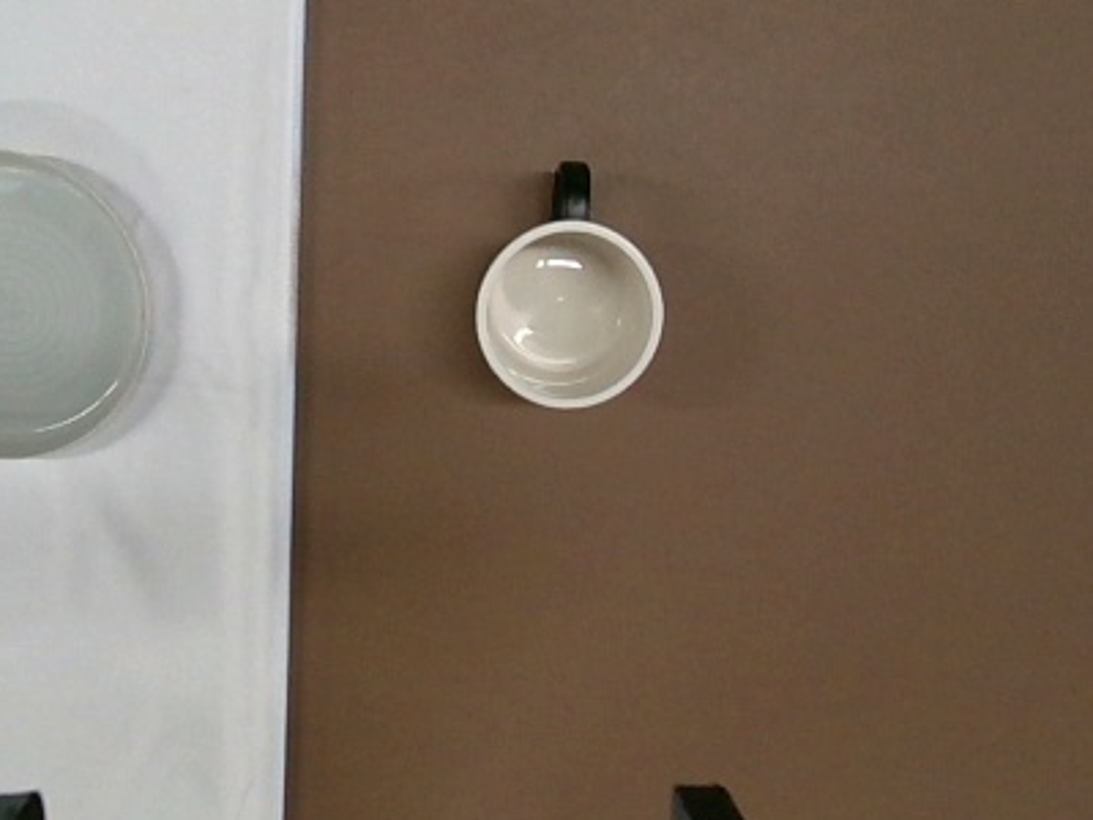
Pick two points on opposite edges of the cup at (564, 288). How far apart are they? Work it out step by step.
Physical size ≈ 10.2 cm
Edges: (506, 248), (654, 351)
Apparent size = √((654 − 506)² + (351 − 248)²) = 180 px
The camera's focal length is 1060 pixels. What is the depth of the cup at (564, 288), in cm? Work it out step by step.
Distance from the camera = focal length × physical size ÷ apparent size = 1060 × 10.2 ÷ 180 = 60.1 cm
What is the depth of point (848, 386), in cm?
61.2
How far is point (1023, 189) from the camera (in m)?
0.58
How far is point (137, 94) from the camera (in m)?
0.61
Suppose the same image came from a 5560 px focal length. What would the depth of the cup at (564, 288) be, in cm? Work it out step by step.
Distance from the camera = focal length × physical size ÷ apparent size = 5560 × 10.2 ÷ 180 = 315.1 cm
